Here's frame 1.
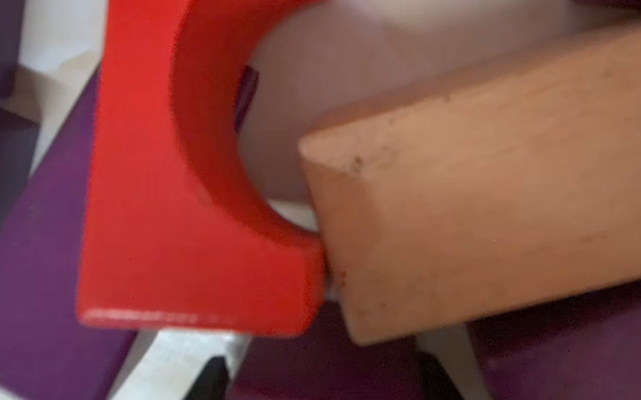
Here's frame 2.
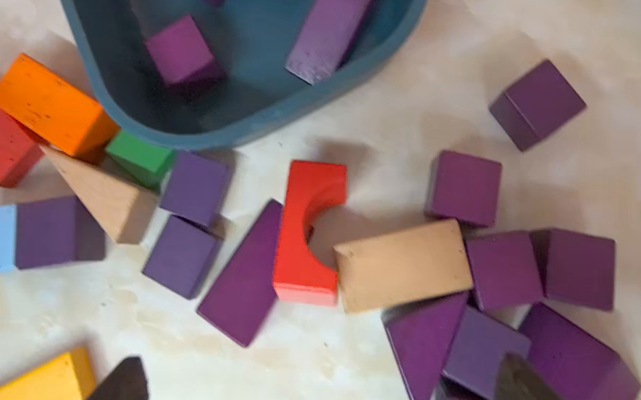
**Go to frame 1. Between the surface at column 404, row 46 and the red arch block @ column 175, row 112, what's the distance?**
4.7 centimeters

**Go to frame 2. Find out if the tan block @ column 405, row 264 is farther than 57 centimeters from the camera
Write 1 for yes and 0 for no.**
0

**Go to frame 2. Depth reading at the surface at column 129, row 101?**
23.0 centimeters

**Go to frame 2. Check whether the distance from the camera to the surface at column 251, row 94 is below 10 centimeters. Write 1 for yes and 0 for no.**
0

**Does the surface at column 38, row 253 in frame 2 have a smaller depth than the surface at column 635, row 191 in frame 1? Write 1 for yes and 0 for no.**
0

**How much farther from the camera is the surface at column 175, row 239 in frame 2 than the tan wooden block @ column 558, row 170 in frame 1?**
19.2 centimeters

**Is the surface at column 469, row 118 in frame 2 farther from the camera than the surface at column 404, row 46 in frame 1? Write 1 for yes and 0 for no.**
1

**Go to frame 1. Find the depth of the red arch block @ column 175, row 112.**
6.0 centimeters

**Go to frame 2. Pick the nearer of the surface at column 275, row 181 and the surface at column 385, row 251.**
the surface at column 385, row 251

